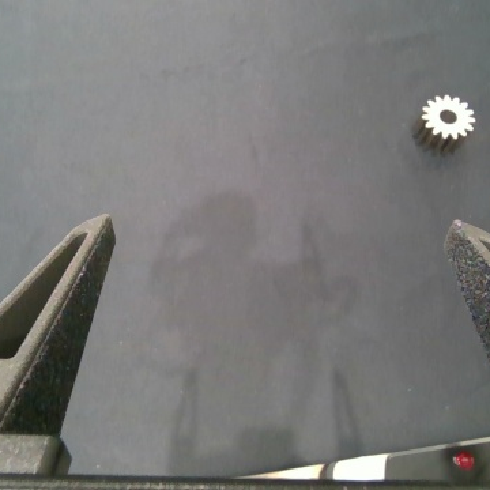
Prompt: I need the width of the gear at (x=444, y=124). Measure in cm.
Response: 3.9

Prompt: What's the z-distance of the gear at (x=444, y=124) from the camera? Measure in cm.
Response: 35.9

